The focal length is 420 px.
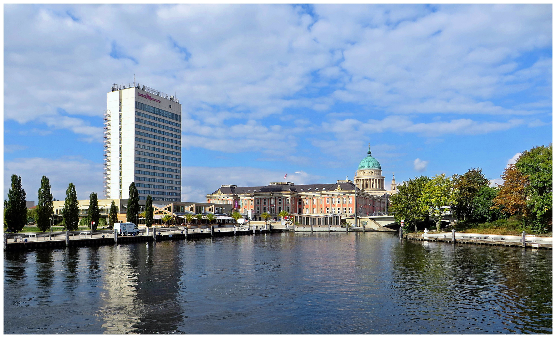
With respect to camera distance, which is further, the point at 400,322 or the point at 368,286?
the point at 368,286

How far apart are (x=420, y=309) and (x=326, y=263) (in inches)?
1000

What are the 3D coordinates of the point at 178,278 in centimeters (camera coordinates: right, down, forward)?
(-1017, 1114, 4234)

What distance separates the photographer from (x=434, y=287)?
37.9 m

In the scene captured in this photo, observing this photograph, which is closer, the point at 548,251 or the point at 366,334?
the point at 366,334

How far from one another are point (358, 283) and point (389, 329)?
46.7ft

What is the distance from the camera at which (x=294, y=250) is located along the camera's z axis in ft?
240

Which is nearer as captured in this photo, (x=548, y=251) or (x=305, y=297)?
(x=305, y=297)

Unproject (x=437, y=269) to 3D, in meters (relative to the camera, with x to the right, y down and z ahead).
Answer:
(18.59, 11.73, 48.31)

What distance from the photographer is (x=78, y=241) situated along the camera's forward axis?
7438 centimetres

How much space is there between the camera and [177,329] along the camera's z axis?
1004 inches

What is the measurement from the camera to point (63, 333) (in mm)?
24719

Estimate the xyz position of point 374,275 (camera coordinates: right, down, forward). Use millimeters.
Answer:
(10397, 11457, 44688)

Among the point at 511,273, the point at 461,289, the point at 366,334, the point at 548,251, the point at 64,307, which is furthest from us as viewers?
the point at 548,251

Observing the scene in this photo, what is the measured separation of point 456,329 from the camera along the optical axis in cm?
2556

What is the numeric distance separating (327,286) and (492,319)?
14554 mm

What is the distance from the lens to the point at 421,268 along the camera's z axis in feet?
162

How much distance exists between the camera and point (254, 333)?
24.8 meters

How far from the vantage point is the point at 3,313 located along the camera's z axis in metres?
28.8

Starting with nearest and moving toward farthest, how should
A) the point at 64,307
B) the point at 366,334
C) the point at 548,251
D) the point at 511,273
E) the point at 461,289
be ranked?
1. the point at 366,334
2. the point at 64,307
3. the point at 461,289
4. the point at 511,273
5. the point at 548,251

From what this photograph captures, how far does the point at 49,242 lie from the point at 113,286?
4004 centimetres

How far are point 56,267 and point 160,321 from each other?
28.2m

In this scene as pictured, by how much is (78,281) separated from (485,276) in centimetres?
4096
